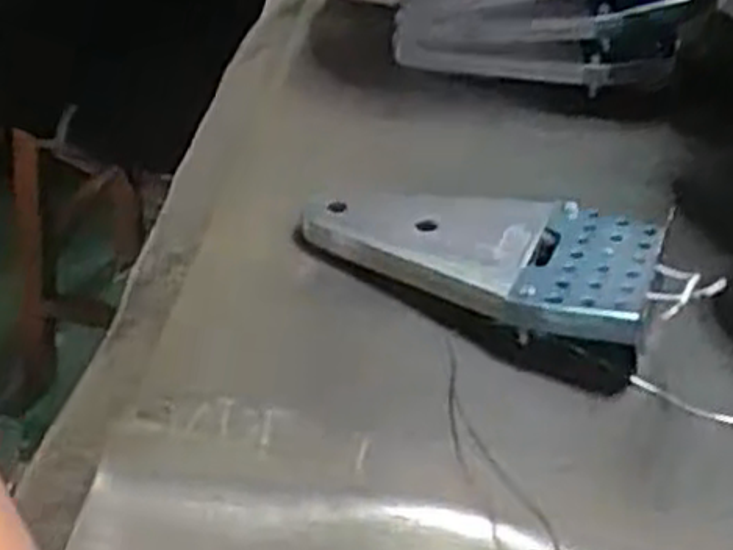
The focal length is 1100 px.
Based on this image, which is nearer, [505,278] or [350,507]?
[350,507]

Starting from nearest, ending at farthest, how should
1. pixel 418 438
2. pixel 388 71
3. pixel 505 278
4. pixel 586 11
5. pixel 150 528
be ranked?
pixel 150 528 < pixel 418 438 < pixel 505 278 < pixel 586 11 < pixel 388 71

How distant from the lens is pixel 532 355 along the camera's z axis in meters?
0.38

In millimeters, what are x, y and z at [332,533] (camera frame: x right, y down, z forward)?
(-10, 73, 309)

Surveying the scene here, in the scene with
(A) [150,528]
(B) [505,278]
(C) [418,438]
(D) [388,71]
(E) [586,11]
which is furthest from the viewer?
(D) [388,71]

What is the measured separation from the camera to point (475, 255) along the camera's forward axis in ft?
1.31

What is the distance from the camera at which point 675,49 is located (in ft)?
1.73

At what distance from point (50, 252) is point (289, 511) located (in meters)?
1.29

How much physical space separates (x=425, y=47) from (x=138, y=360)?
24.6 centimetres

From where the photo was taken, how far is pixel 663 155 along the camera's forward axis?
52.1cm

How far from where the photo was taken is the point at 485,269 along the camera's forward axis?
393 millimetres

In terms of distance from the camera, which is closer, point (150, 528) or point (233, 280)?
point (150, 528)

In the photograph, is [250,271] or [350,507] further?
[250,271]

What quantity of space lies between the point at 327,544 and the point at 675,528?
0.10m

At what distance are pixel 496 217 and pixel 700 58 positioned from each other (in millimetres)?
174

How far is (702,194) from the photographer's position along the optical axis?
0.49 metres

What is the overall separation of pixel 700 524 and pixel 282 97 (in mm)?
308

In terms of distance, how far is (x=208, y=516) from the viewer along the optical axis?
12.16 inches

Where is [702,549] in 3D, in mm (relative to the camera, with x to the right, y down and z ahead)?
(98, 80, 327)

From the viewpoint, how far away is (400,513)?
12.30 inches

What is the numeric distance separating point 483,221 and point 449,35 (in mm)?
151

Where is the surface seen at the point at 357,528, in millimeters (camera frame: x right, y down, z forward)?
(-3, 71, 310)

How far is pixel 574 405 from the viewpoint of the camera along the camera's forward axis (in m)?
0.37
